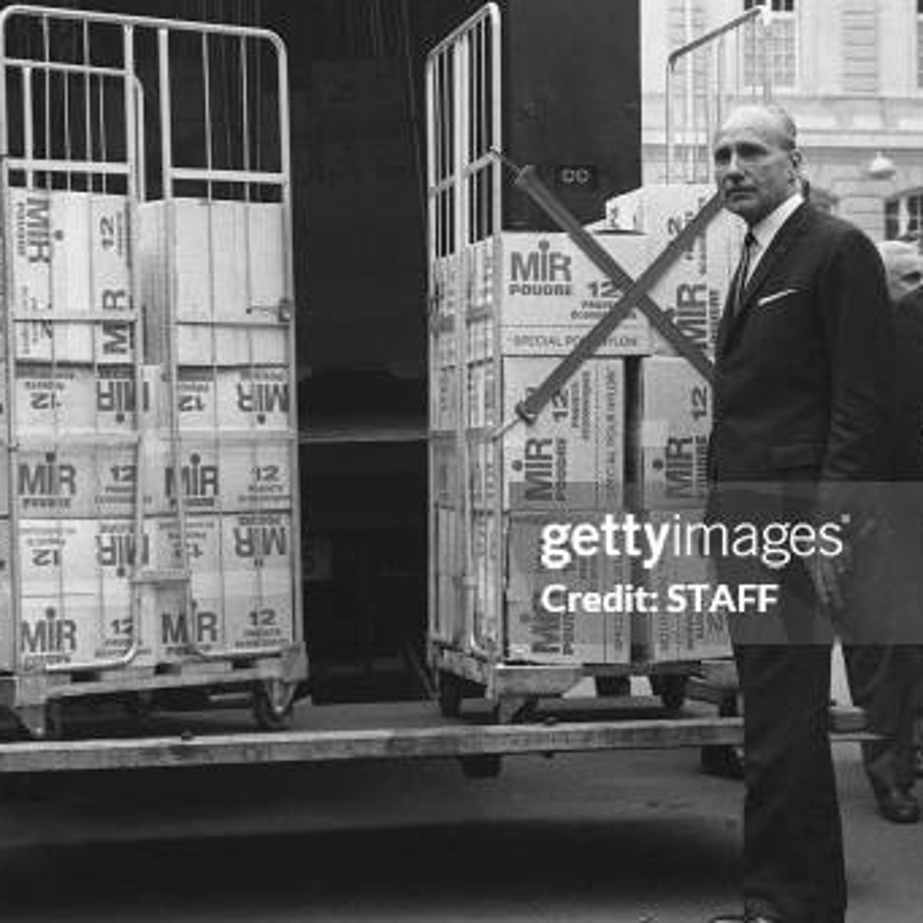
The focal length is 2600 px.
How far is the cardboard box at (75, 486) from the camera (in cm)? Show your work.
Edges: (13, 480), (136, 480)
Physical span ~ 32.9 cm
Span in pixels = 136 - 13 = 123 px
Distance from the camera = focal length * physical span / span in pixels = 2600 * 32.9 / 123 = 695.4 cm
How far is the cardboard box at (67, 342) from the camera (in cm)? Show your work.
Edges: (14, 342), (135, 342)
Physical span ~ 32.4 cm
Span in pixels = 135 - 14 = 121 px
Distance from the camera = focal length * physical span / span in pixels = 2600 * 32.4 / 121 = 696.2 cm
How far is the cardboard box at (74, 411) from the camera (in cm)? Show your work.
Edges: (11, 406), (138, 406)
Physical span ~ 34.3 cm
Span in pixels = 138 - 11 = 127 px
Distance from the camera = focal length * physical span / span in pixels = 2600 * 34.3 / 127 = 702.2 cm
